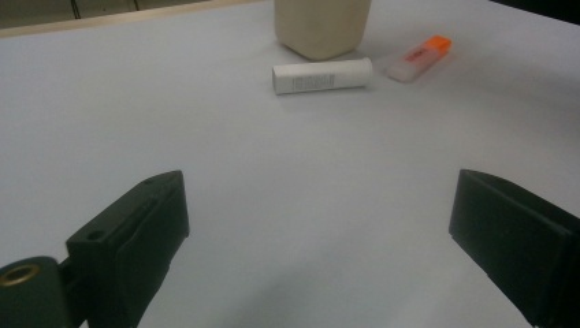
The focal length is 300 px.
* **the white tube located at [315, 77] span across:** 22 mm.
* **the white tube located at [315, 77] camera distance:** 258 mm.
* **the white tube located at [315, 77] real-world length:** 88 mm.
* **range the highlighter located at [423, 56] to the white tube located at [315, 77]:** 133 mm.
